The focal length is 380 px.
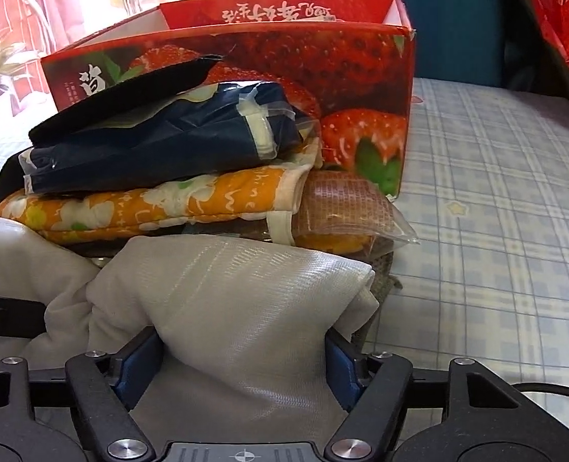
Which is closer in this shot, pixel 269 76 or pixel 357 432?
pixel 357 432

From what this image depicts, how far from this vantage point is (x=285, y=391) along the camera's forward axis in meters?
0.112

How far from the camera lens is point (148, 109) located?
167 mm

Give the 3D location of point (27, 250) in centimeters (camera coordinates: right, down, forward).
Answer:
(-13.2, 0.9, 16.5)

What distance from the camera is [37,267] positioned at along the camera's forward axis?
0.165 m

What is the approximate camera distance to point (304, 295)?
115 mm

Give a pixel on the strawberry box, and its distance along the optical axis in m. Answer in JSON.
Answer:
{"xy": [258, 60], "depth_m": 0.233}

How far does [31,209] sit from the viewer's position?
17.7 centimetres

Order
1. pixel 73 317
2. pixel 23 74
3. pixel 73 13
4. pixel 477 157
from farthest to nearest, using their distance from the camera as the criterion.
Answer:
pixel 73 13
pixel 23 74
pixel 477 157
pixel 73 317

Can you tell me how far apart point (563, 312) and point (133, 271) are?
0.807 ft

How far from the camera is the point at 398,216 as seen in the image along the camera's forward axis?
0.577 feet

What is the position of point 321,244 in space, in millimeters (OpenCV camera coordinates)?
(17, 6, 172)

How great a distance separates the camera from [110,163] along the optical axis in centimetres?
15.9

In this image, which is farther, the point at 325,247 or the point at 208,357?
the point at 325,247

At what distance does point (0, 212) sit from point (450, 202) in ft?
1.043

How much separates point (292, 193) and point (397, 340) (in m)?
0.101

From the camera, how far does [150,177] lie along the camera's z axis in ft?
0.540

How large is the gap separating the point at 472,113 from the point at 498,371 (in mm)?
335
